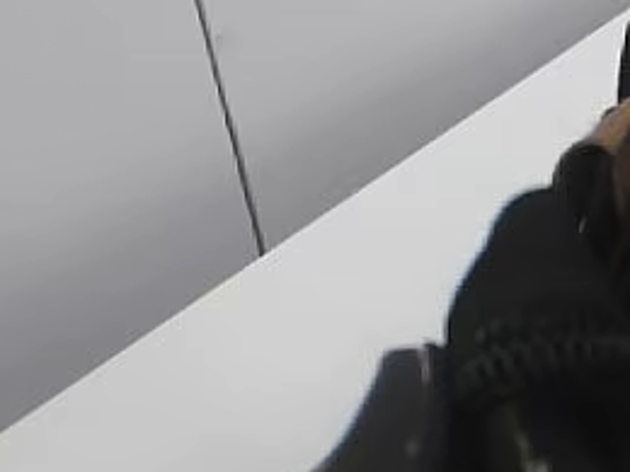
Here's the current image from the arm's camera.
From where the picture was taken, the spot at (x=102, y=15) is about 61.9 cm away.
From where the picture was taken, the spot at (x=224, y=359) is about 55.4 cm away.
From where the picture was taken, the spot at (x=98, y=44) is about 62.3 cm away.
